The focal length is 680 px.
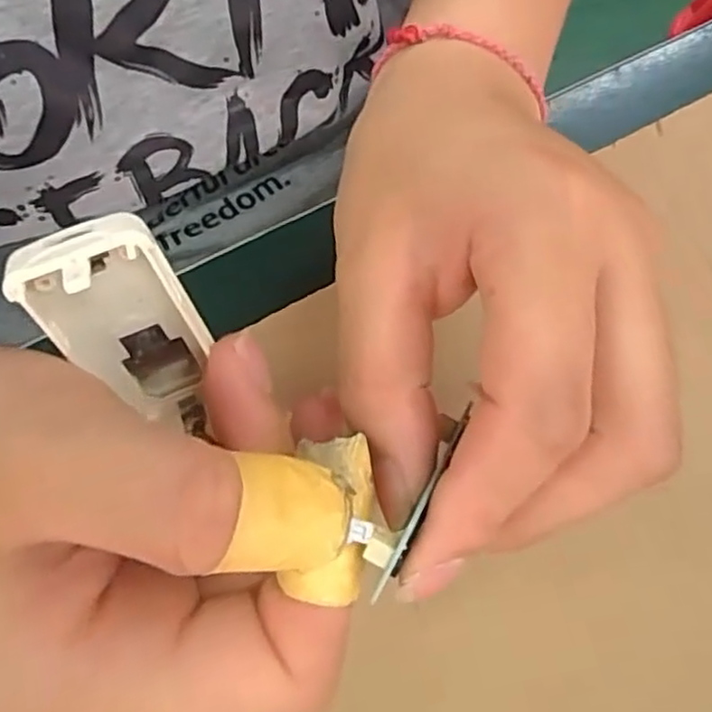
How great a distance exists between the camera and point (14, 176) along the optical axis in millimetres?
212

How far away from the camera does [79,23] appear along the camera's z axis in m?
0.18

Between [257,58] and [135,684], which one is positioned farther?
[257,58]

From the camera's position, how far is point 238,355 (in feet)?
0.46

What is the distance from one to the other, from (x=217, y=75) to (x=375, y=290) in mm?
119

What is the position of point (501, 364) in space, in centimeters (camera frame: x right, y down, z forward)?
(2.5, 0.1, 11.3)

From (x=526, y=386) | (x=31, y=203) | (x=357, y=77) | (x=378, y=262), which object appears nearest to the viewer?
(x=526, y=386)

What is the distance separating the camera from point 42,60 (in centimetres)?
18.4

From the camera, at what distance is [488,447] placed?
0.374 ft

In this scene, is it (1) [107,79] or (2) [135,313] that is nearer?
(2) [135,313]

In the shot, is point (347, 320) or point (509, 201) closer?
point (509, 201)

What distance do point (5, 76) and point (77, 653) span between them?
146 millimetres

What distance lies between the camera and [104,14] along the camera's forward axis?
0.589 feet

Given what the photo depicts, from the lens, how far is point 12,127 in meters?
0.20

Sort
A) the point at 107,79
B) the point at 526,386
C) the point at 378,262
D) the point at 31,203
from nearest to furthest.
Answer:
the point at 526,386 → the point at 378,262 → the point at 107,79 → the point at 31,203

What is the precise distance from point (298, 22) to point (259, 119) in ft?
0.13

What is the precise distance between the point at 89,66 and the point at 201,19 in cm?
3.4

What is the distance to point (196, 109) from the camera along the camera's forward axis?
222mm

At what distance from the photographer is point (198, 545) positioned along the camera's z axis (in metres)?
0.11

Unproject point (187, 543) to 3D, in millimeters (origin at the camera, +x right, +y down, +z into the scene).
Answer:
(-25, 27, 108)

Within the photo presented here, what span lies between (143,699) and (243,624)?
0.057ft

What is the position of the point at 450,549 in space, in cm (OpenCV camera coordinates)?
(1.7, 3.3, 12.1)

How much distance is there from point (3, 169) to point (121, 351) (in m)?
0.10
